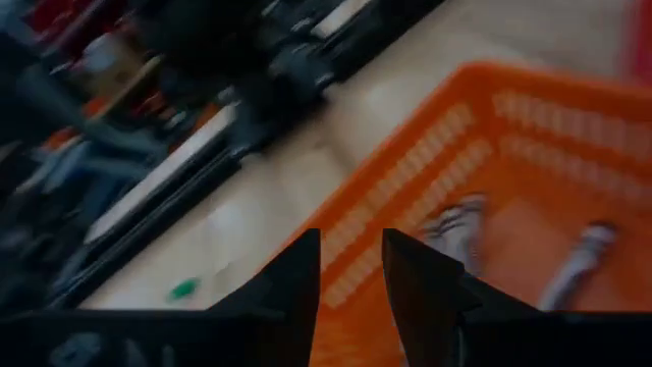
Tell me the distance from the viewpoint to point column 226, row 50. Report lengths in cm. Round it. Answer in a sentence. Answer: Point column 226, row 50 has a depth from the camera of 28cm.
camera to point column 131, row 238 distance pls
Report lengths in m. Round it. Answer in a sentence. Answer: The camera sees point column 131, row 238 at a depth of 0.39m.
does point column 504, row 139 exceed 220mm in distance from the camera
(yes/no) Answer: no
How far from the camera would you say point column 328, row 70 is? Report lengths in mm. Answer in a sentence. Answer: Point column 328, row 70 sits 310mm from the camera.
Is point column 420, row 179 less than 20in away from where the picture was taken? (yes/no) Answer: yes
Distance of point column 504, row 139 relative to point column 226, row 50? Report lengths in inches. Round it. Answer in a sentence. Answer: The distance separating point column 226, row 50 and point column 504, row 139 is roughly 9in.
